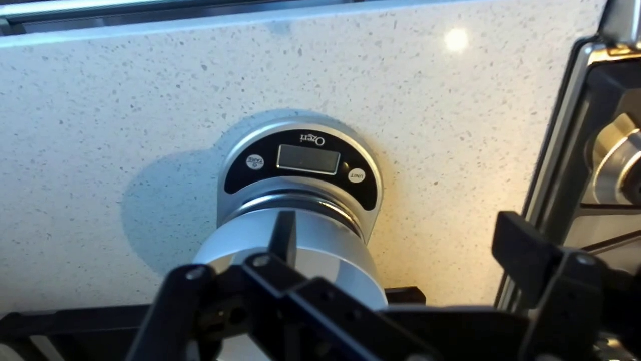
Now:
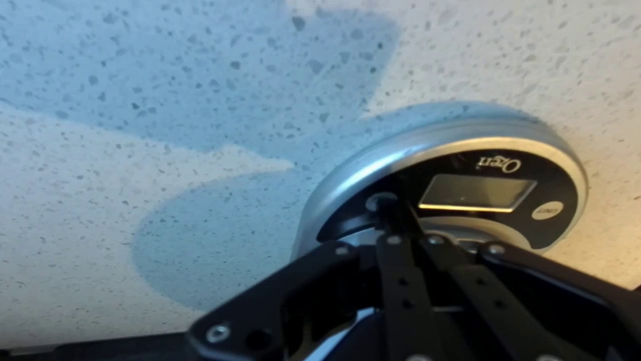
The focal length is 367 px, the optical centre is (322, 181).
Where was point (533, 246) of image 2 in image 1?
[364, 208]
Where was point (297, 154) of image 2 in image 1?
[214, 138]
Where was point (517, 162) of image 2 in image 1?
[322, 139]
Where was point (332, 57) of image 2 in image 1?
[222, 83]
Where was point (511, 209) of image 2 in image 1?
[334, 173]
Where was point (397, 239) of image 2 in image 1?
on the gripper
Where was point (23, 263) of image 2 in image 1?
[55, 216]
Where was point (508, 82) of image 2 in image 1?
[313, 99]
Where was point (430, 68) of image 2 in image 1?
[270, 90]
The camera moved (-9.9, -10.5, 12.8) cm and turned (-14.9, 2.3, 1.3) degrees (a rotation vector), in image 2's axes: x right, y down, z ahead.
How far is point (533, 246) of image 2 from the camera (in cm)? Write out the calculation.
In image 1: (364, 208)
Lens distortion: small
Without the rotation = (364, 208) rotated by (14.9, -2.3, -1.3) degrees = (349, 111)
Shift in x = 349 - 533 = -184 px
Pixels from centre = 349 - 322 = 27 px
Depth = (focal length * move right - pixels from centre * move ahead) / shift = (367 * (-9.9) - 27 * 12.8) / (-184) = (-3633.3 - 345.6) / (-184) = -3978.9 / (-184) = 21.6 cm
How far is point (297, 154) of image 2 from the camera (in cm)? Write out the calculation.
In image 1: (214, 138)
Lens distortion: small
Without the rotation = (214, 138) rotated by (14.9, -2.3, -1.3) degrees = (188, 37)
Shift in y = 37 - 154 = -117 px
Pixels from centre = 37 - 181 = -144 px
Depth = (focal length * move down - pixels from centre * move ahead) / shift = (367 * (-10.5) - (-144) * 12.8) / (-117) = (-3853.5 - (-1843.2)) / (-117) = -2010.3 / (-117) = 17.2 cm
